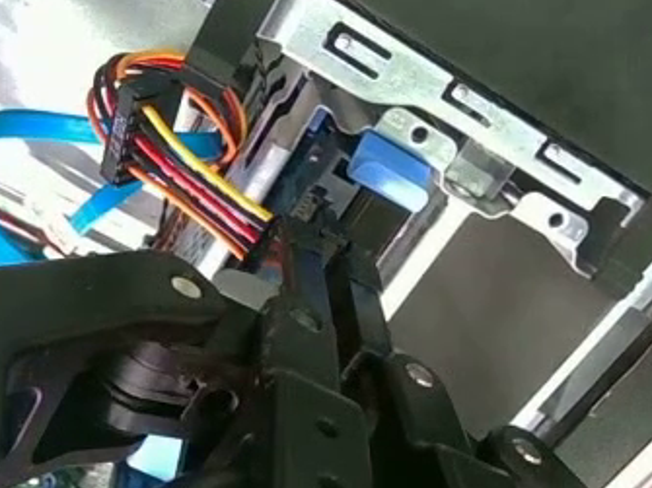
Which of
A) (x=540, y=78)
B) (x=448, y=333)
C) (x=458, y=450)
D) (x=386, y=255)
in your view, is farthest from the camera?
(x=448, y=333)

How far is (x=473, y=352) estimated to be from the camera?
0.812 feet

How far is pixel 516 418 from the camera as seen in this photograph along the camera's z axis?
0.180 meters

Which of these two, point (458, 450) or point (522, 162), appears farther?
point (522, 162)

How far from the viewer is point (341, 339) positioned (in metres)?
0.133

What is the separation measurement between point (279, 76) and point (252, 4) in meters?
0.050

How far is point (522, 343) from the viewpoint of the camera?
217 millimetres

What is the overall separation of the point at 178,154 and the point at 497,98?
0.063 m

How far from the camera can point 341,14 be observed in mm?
138

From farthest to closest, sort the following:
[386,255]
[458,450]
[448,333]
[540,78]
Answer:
[448,333], [386,255], [540,78], [458,450]

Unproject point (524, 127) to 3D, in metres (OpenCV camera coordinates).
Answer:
(0.037, -0.021, 0.149)

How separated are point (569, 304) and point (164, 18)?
0.615ft

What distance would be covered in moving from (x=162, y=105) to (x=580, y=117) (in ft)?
0.268

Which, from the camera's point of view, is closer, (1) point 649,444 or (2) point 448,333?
(1) point 649,444

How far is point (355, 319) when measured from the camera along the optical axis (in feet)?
0.440

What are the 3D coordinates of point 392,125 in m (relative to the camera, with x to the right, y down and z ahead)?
(0.013, -0.023, 0.157)

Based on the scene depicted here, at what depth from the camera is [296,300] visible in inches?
4.90

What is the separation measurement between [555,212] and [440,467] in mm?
87

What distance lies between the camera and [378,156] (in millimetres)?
158

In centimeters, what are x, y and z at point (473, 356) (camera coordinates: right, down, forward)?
(4.6, 3.6, 24.6)

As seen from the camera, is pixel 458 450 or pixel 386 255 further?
pixel 386 255

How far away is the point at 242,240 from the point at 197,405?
5.6 cm

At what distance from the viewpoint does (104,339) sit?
0.307 feet
